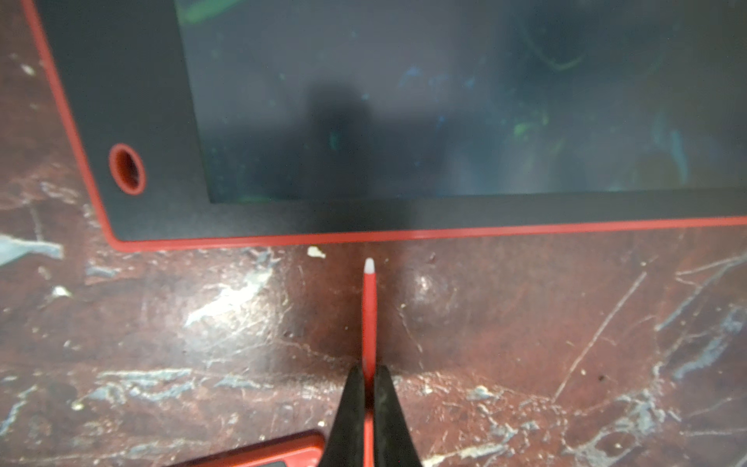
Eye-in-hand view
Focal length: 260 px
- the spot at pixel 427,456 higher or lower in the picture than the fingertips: lower
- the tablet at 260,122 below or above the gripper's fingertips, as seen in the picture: above
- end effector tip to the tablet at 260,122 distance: 3.4 in
